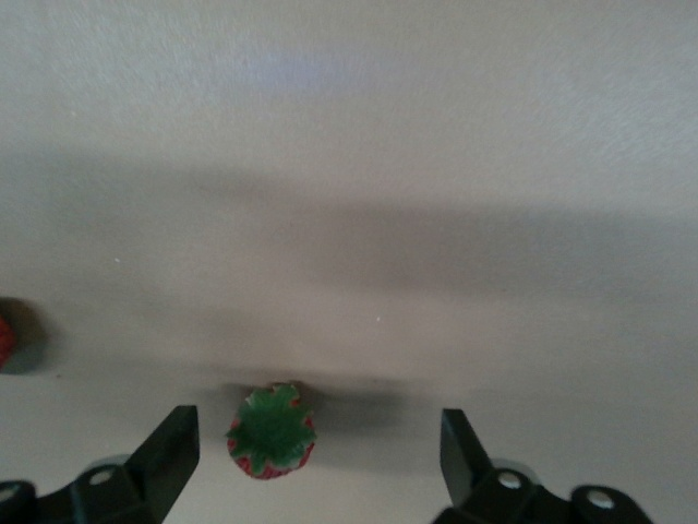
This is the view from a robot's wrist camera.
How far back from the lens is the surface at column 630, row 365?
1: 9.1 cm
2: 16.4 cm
2
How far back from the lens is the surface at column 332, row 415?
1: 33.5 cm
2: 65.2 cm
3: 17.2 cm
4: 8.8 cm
3
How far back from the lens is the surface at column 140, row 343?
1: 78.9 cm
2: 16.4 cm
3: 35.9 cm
2
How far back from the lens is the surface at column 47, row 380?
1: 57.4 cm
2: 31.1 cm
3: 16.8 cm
3
